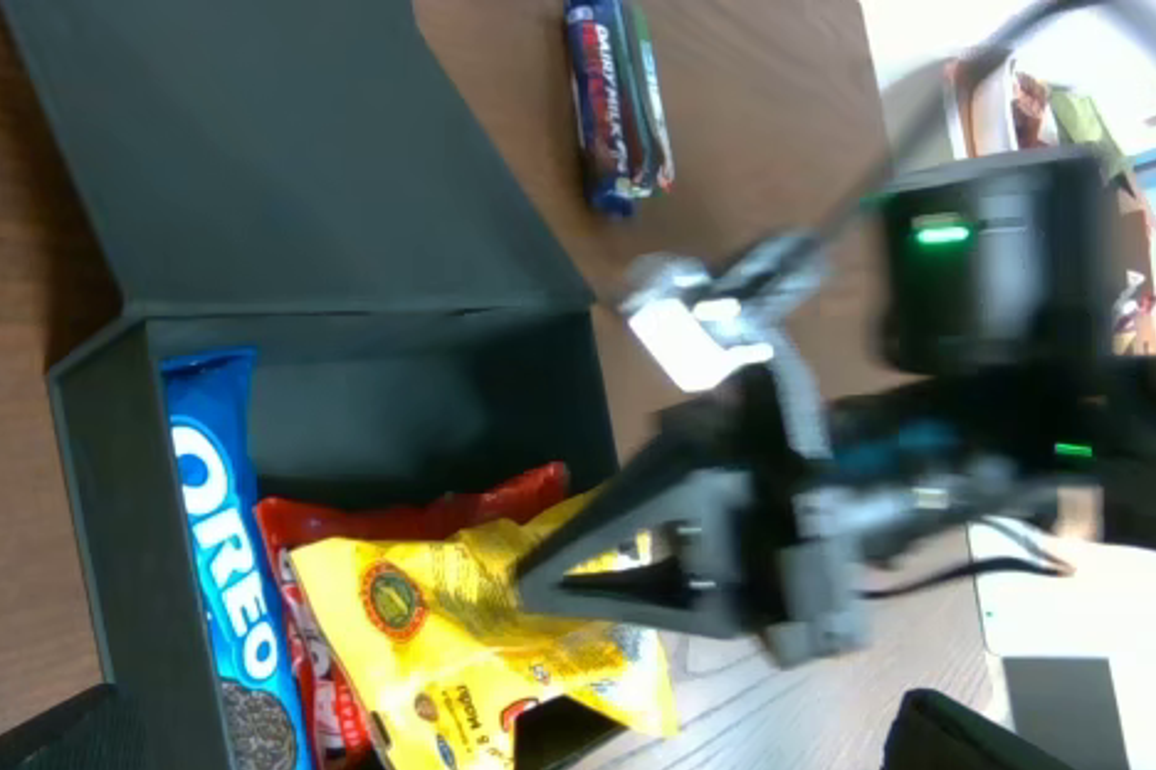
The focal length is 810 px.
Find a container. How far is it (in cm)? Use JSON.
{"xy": [319, 225], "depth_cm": 27.5}
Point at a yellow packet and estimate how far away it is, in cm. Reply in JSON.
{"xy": [458, 662], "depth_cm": 28.4}
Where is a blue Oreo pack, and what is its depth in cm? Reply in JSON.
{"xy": [203, 381], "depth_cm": 27.1}
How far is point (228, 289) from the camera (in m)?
0.23
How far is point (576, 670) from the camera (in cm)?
30.7
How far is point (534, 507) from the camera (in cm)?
35.0
